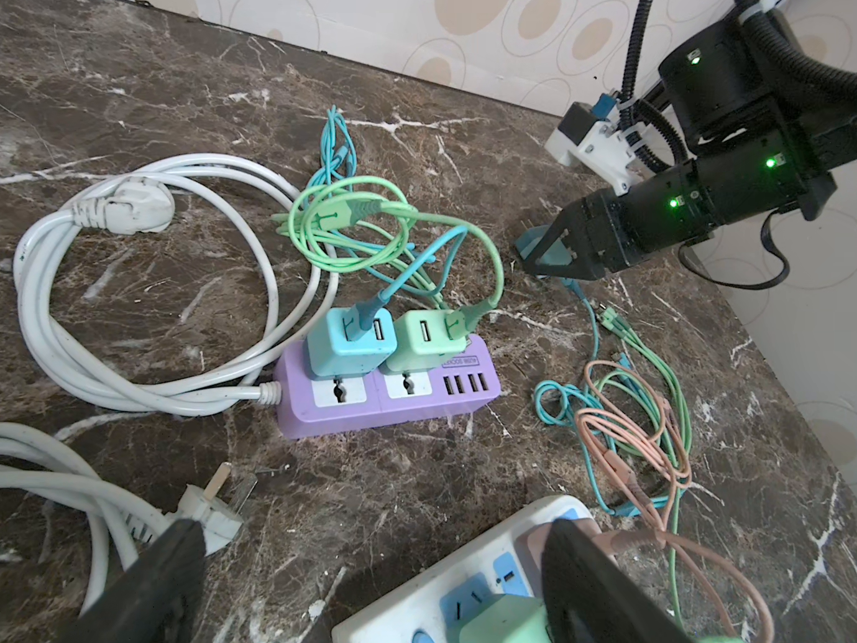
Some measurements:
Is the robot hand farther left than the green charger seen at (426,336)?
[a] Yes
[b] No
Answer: a
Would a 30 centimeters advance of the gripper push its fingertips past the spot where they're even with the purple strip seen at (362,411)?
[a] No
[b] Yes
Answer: b
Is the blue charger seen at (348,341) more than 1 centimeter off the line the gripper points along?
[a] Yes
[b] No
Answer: a
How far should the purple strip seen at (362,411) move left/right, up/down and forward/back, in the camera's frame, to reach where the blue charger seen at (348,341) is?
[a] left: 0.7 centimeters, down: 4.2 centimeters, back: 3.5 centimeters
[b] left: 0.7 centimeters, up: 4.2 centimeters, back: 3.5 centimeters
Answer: b
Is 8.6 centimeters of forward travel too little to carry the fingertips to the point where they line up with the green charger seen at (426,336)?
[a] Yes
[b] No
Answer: a
